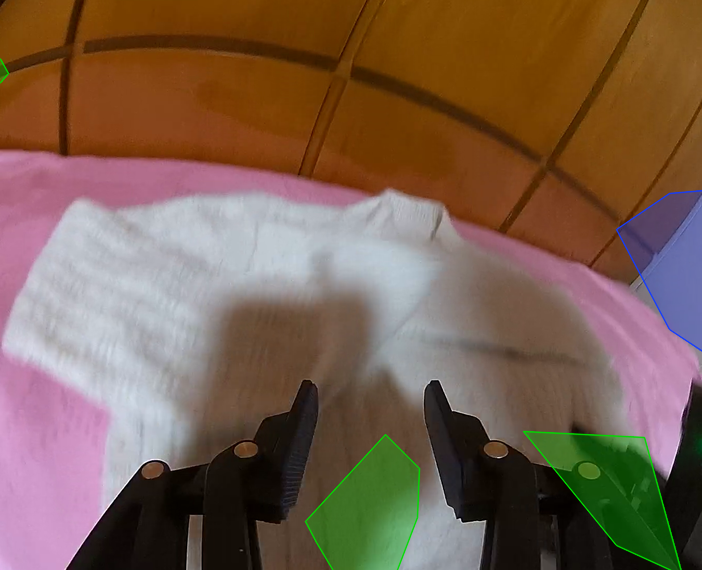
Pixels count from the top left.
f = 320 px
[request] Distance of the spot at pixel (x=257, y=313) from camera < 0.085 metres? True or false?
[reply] false
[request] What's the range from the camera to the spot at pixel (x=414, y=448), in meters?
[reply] I'd say 0.160 metres.
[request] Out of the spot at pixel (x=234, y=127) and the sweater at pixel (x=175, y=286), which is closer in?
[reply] The sweater at pixel (x=175, y=286) is nearer.
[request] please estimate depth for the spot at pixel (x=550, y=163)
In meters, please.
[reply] 0.471 metres from the camera.
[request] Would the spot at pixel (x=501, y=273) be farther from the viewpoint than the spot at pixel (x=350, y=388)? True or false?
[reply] true
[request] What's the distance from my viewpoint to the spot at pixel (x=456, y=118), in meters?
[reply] The spot at pixel (x=456, y=118) sits about 0.411 metres away.
